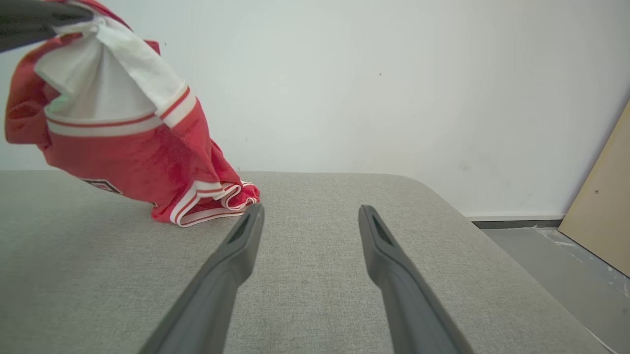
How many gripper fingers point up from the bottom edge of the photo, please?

Two gripper fingers.

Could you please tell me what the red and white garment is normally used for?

It is normally worn as clothing.

Guess how far the garment located at x=148, y=152 is from the lens. No need to be exact.

24 cm

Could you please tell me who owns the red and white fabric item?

Sorry, the photo can't show that.

closer to camera: the spot at x=201, y=124 or the spot at x=432, y=104?

The spot at x=201, y=124

Am I right that the spot at x=332, y=303 is closer to the camera than the spot at x=126, y=239, or not?

Yes

